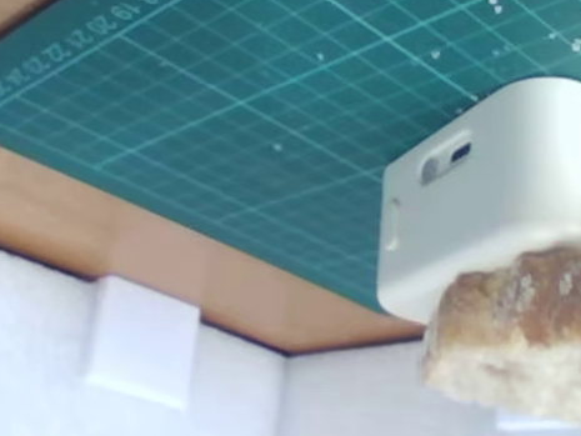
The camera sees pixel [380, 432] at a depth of 59.1 centimeters.
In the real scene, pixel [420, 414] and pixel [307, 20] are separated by 34.4 centimeters, point to point.
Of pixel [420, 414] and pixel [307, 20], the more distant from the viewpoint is pixel [420, 414].
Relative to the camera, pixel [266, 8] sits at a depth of 29.2 centimeters.
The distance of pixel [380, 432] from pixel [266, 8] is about 36.6 centimeters.
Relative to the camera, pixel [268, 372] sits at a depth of 65.3 centimeters.
